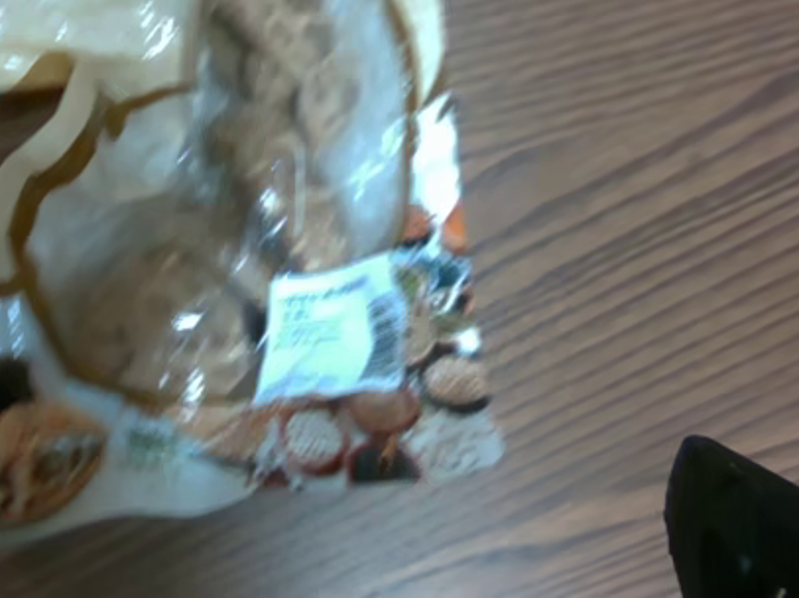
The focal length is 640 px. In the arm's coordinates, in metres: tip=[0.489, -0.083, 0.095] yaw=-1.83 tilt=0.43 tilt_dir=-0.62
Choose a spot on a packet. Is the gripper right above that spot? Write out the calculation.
Packet: at (193, 339)
Going straight down, the gripper lands at: (277, 371)
Offset right in the image ~ -0.020 m
Offset up in the image ~ 0.008 m
Image right, in the arm's axes = (cos(yaw), sin(yaw)) = (cos(-1.83), sin(-1.83)) = (-0.256, -0.967)
Image up, in the arm's axes = (-sin(yaw), cos(yaw)) = (0.967, -0.256)
Move = offset right * image right + offset up * image up = -0.020 * (-0.256, -0.967) + 0.008 * (0.967, -0.256) = (0.013, 0.017) m
Target = tip + move = (0.489, -0.083) + (0.013, 0.017) = (0.502, -0.066) m
Distance to move = sqrt(0.013**2 + 0.017**2) = 0.021 m
Lined up (within 0.02 m)? 0.021 >= 0.02, so no
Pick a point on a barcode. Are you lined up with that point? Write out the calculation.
Barcode: at (386, 313)
Going straight down, the gripper lands at: (277, 371)
Offset right in the image ~ 0.030 m
Offset up in the image ~ 0.010 m
Image right, in the arm's axes = (cos(yaw), sin(yaw)) = (cos(-1.83), sin(-1.83)) = (-0.256, -0.967)
Image up, in the arm's axes = (-sin(yaw), cos(yaw)) = (0.967, -0.256)
Move = offset right * image right + offset up * image up = 0.030 * (-0.256, -0.967) + 0.010 * (0.967, -0.256) = (0.002, -0.032) m
Target = tip + move = (0.489, -0.083) + (0.002, -0.032) = (0.491, -0.115) m
Distance to move = sqrt(0.002**2 + (-0.032)**2) = 0.032 m
Lined up (within 0.02 m)? 0.032 >= 0.02, so no
